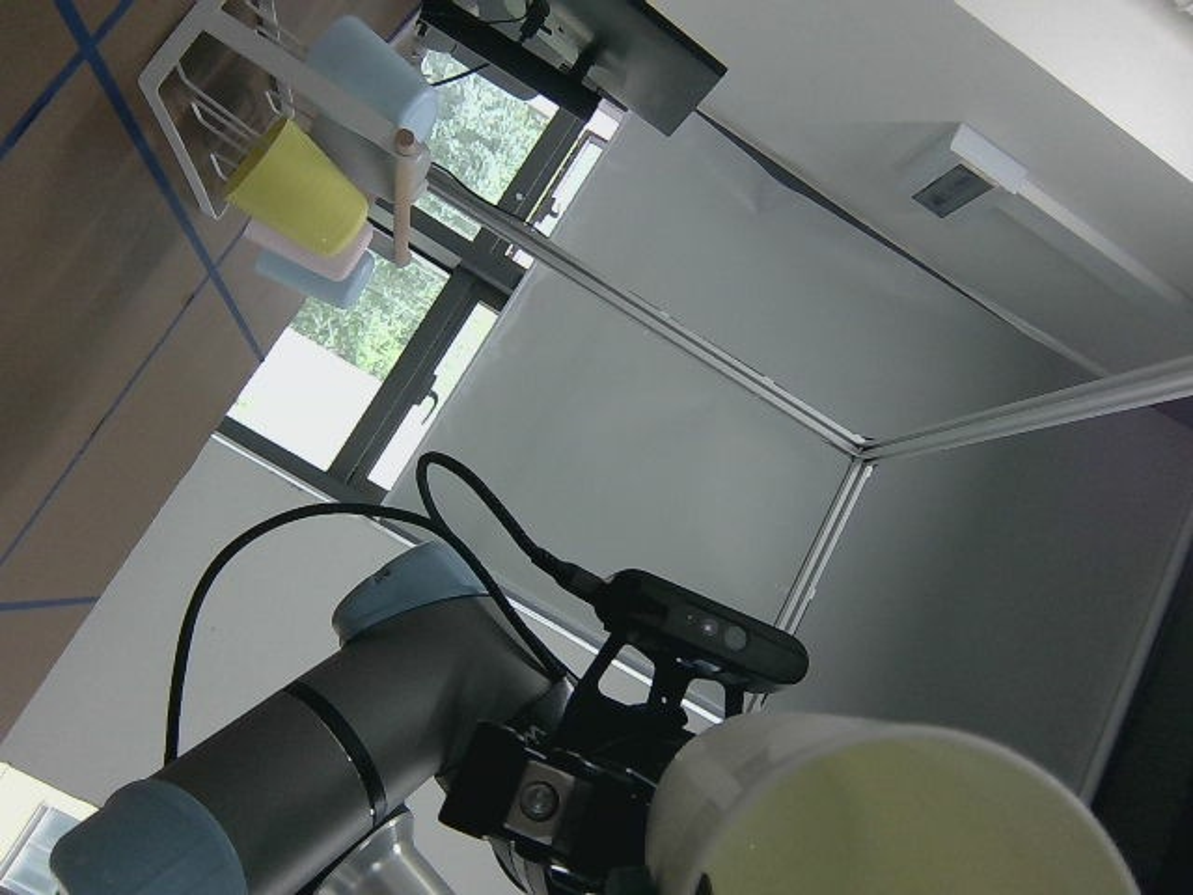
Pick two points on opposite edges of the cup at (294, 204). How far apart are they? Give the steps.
Physical span ~ 6.3 cm
Edge pixels: (275, 230), (329, 160)
Apparent span = sqrt((329 - 275)**2 + (230 - 160)**2) = 88 px
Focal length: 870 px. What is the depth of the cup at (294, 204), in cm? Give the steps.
Depth = focal length * physical span / apparent span = 870 * 6.3 / 88 = 62.3 cm
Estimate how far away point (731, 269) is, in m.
2.862
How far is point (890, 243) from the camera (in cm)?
305.1
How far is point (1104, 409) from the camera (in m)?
0.971
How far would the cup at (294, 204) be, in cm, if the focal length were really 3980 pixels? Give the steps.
Depth = focal length * physical span / apparent span = 3980 * 6.3 / 88 = 284.9 cm
